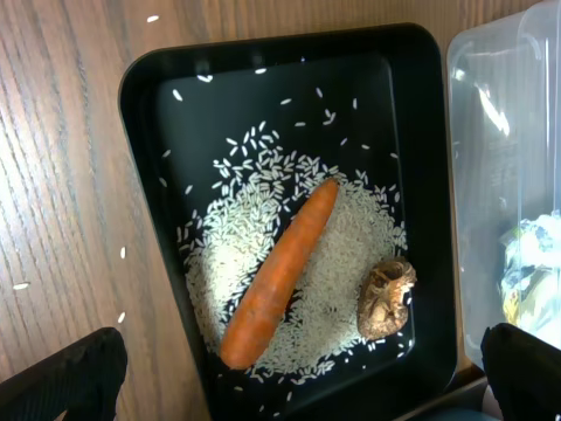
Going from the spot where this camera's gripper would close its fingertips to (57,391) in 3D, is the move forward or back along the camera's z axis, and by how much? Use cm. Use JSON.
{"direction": "back", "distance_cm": 2.2}

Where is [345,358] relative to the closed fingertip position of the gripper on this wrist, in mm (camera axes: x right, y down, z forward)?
(46, 83, 201)

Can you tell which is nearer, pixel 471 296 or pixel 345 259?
pixel 345 259

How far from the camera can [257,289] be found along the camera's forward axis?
23.8cm

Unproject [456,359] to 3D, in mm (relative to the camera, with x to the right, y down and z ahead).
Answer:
(136, 115, 282)

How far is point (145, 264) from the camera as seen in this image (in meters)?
0.233

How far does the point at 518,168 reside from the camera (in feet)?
1.037

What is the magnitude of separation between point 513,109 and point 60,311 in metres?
0.357

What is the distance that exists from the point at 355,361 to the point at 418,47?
0.774ft

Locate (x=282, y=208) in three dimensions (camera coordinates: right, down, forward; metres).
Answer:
(0.002, -0.001, 0.251)

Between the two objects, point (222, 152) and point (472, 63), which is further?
point (472, 63)

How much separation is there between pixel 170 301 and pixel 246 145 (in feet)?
0.355

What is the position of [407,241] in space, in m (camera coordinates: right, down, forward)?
(0.100, 0.024, 0.292)

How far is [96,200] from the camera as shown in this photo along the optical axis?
0.712 ft

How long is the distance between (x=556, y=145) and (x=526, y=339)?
12.84 inches

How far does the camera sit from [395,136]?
0.888ft

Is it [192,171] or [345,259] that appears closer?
[192,171]

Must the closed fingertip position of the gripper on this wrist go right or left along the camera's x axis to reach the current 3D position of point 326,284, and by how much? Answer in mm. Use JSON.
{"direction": "right", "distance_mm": 29}

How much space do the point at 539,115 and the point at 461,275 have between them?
15.5 centimetres

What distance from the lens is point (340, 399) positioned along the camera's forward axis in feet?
0.971

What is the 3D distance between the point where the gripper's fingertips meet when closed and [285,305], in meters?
0.153

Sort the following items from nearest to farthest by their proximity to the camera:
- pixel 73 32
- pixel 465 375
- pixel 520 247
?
pixel 73 32 < pixel 520 247 < pixel 465 375

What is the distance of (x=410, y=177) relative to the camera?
27.3 cm

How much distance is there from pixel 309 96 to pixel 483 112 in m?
0.152

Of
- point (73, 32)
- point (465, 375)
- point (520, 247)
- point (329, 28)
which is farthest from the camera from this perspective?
point (465, 375)

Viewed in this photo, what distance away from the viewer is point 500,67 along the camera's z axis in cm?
28.7

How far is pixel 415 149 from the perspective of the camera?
10.31 inches
